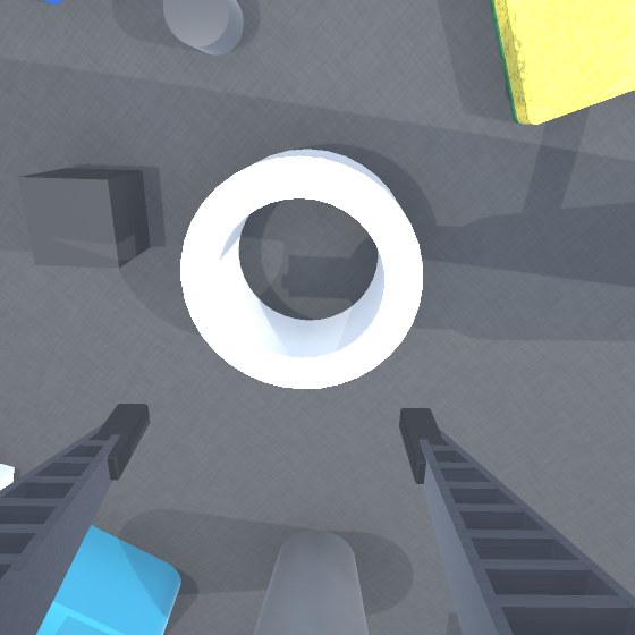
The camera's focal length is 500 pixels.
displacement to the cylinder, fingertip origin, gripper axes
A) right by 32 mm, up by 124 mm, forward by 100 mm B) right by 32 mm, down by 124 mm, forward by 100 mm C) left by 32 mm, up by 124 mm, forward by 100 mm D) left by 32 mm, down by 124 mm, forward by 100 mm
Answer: C
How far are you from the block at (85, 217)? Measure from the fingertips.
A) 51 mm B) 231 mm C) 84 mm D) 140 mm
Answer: D
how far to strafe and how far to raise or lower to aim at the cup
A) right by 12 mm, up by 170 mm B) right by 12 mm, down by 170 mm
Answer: B
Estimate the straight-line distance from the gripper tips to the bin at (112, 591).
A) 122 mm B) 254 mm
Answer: B
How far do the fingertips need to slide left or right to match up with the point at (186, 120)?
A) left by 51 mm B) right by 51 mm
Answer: A
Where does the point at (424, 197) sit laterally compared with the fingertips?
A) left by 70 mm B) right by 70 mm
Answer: B
